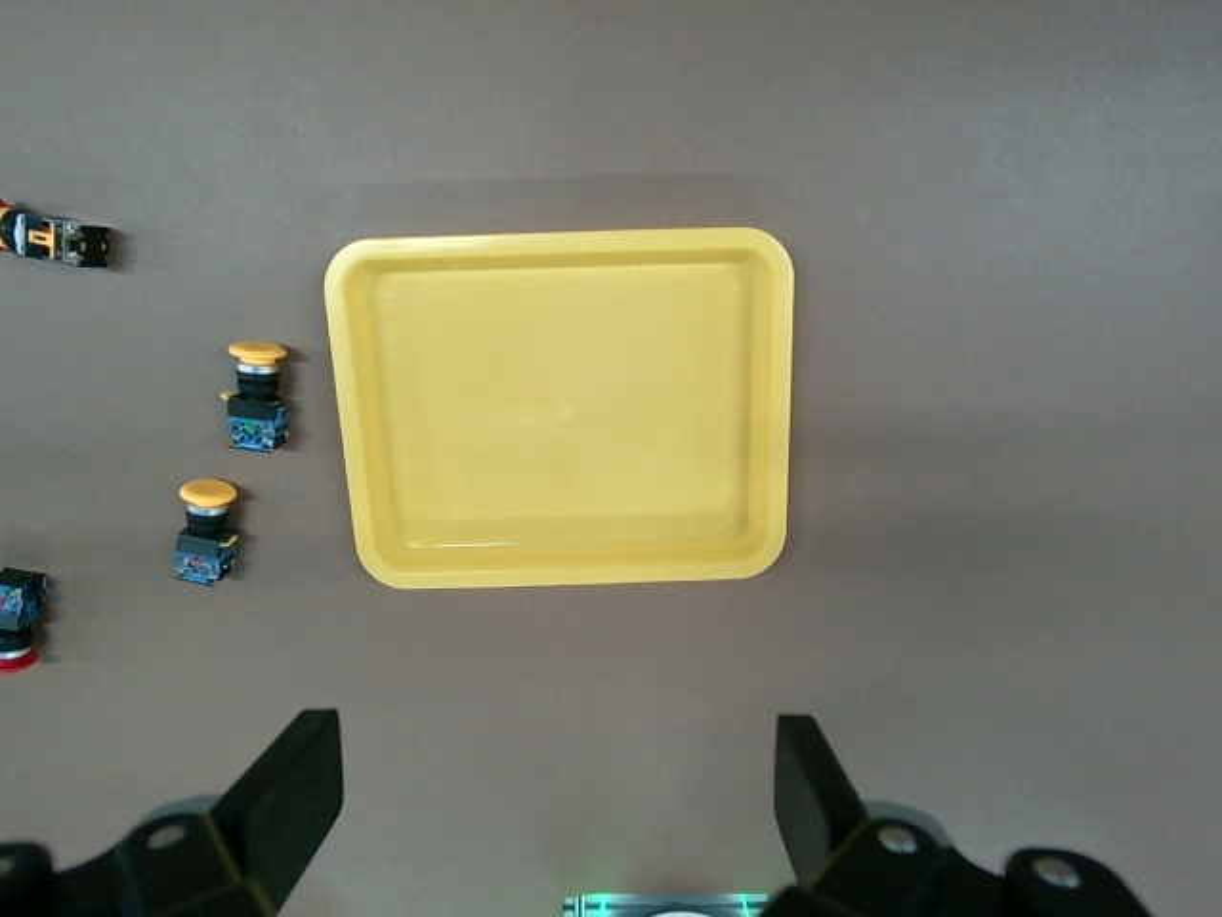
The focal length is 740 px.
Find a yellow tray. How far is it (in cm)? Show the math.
Position in the image: (566, 400)
Edges: (340, 415), (789, 401)
Apparent size = √((789 - 340)² + (415 - 401)²) = 449 px
Real size ≈ 33.1 cm
Depth = focal length · real size / apparent size = 740 · 33.1 / 449 = 54.6 cm
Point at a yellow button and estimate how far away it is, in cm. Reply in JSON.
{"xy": [210, 495], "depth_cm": 56.4}
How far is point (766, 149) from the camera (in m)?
0.52
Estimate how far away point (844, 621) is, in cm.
61.6
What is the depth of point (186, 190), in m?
0.53
